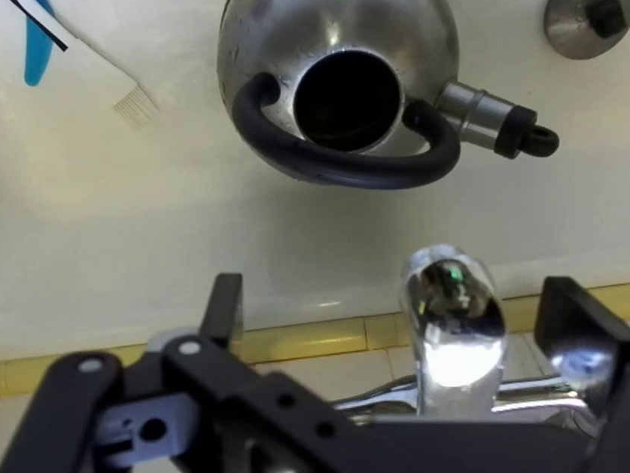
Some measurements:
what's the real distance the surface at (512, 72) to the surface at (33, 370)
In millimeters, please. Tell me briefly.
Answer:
Approximately 491mm.
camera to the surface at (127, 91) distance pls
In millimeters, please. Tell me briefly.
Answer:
The camera is 479mm from the surface at (127, 91).
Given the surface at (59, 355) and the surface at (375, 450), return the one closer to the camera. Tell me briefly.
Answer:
It's the surface at (375, 450).
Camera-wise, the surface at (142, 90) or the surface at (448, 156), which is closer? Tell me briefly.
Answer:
The surface at (448, 156) is in front.
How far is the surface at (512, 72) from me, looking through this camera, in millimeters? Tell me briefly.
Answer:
507mm from the camera.
